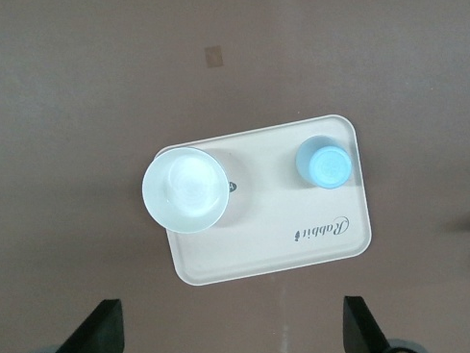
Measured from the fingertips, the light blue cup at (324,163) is 335 millimetres away.
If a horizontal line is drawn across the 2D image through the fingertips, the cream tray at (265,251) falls above it.
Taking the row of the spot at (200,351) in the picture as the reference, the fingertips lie above it.
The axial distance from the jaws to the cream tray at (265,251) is 406 millimetres.
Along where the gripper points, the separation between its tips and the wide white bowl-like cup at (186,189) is 384 millimetres.
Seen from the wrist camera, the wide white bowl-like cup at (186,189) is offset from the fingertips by 96 millimetres to the left.
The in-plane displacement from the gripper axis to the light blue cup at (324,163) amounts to 94 millimetres to the right and 34 millimetres up.
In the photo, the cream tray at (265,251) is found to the right of the gripper.
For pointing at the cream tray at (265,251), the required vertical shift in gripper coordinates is down.
